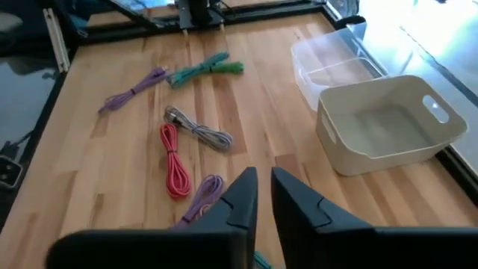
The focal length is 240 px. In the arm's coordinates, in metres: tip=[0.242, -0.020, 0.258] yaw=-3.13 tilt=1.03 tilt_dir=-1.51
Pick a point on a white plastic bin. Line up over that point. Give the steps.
White plastic bin: pixel (389, 122)
Where the gripper would land: below the image
Error right in the image ≈ 0.247 m
Error up in the image ≈ 0.250 m
Image right, in the arm's axes = (cos(yaw), sin(yaw)) = (cos(-3.13), sin(-3.13)) = (-1.000, -0.012)
Image up, in the arm's axes = (-sin(yaw), cos(yaw)) = (0.012, -1.000)
Move = error right * image right + error up * image up = 0.247 * (-1.000, -0.012) + 0.250 * (0.012, -1.000) = (-0.244, -0.253) m
Target = tip + move = (0.242, -0.020) + (-0.244, -0.253) = (-0.002, -0.273) m
Distance to move = sqrt((-0.244)^2 + (-0.253)^2) = 0.351 m
Lined up to begin with (within 0.02 m)? 0.351 >= 0.02, so no
